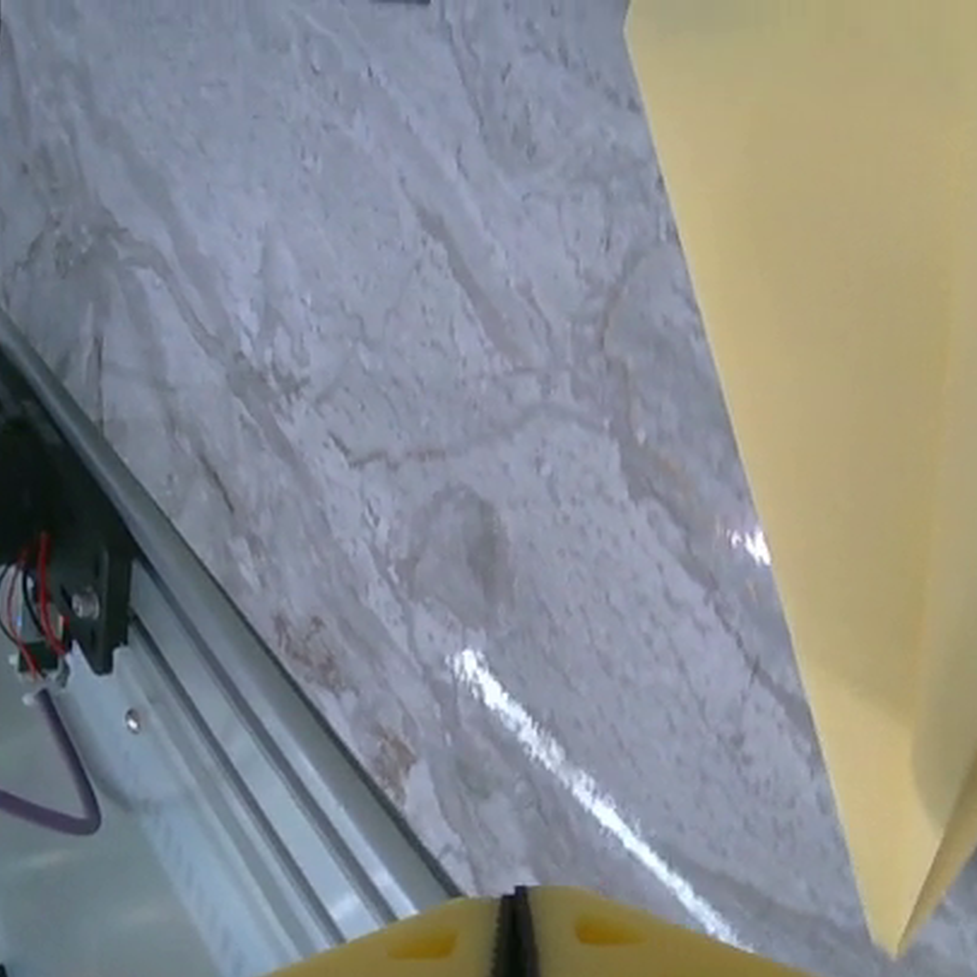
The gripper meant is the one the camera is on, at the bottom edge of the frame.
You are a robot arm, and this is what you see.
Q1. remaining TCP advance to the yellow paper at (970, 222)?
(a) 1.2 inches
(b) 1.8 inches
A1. (b) 1.8 inches

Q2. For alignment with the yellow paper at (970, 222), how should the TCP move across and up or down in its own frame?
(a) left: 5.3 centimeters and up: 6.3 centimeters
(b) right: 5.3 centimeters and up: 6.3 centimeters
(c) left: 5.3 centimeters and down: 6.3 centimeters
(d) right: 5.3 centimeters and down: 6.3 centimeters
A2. (b) right: 5.3 centimeters and up: 6.3 centimeters

